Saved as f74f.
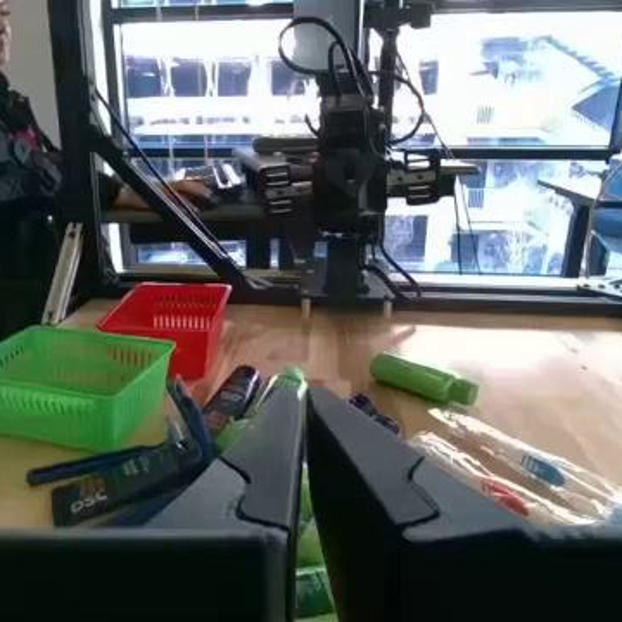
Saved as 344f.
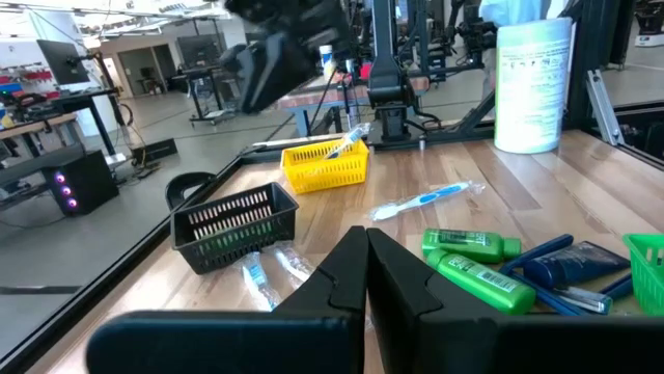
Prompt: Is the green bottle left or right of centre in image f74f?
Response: right

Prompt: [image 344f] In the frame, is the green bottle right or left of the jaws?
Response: right

